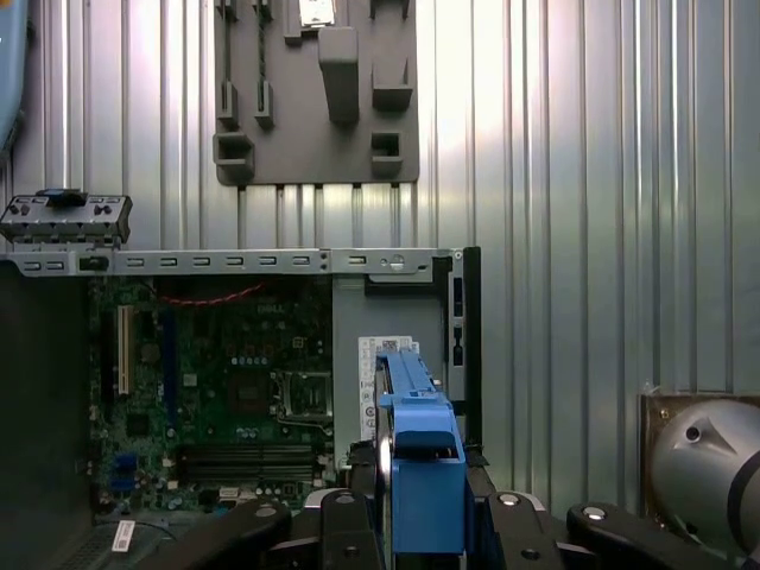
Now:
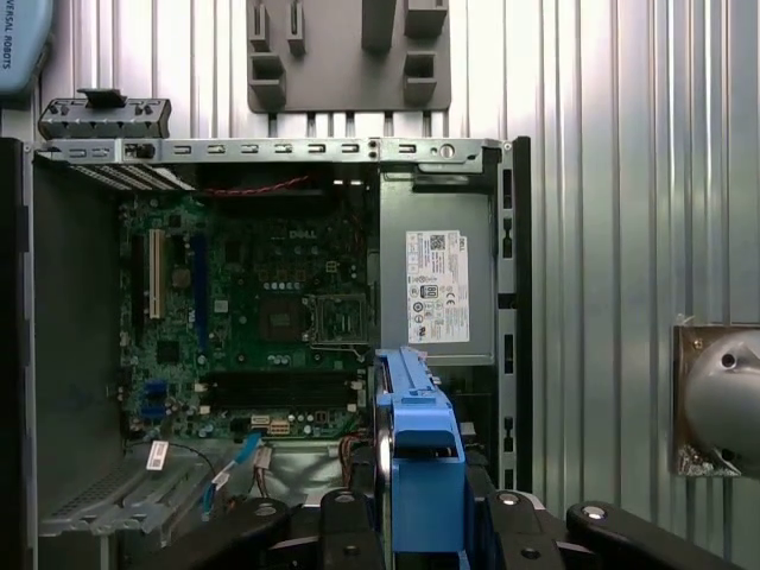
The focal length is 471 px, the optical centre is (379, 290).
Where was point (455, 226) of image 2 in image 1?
[407, 331]
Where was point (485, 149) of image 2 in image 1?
[435, 259]
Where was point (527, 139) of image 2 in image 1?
[477, 248]
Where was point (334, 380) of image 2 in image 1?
[301, 453]
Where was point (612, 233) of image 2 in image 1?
[579, 302]
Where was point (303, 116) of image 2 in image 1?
[272, 188]
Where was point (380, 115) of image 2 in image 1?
[349, 187]
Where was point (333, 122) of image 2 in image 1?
[301, 194]
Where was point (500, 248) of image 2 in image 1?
[451, 355]
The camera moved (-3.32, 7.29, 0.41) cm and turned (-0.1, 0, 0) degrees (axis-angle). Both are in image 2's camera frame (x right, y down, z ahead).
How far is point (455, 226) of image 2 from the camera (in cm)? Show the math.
Same point in image 1: (407, 331)
Lens distortion: small
Corrected for the turn = (407, 331) rotated by (0.1, 0, 0) degrees = (407, 330)
Disparity in y = 330 − 226 = 104 px
Pixels from centre = 330 − 290 = 40 px
Depth = (focal length × move down − pixels from centre × move ahead) ÷ disparity = (471 × 7.29 − 40 × 0.41) ÷ 104 = (3433.59 − 16.4) ÷ 104 = 3417.19 ÷ 104 = 32.9 cm
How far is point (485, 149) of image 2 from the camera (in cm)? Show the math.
Same point in image 1: (435, 259)
Lens distortion: small
Corrected for the turn = (435, 259) rotated by (0.1, 0, 0) degrees = (435, 258)
Disparity in y = 258 − 149 = 109 px
Pixels from centre = 258 − 290 = -32 px
Depth = (focal length × move down − pixels from centre × move ahead) ÷ disparity = (471 × 7.29 − (-32) × 0.41) ÷ 109 = (3433.59 − (-13.12)) ÷ 109 = 3446.71 ÷ 109 = 31.6 cm
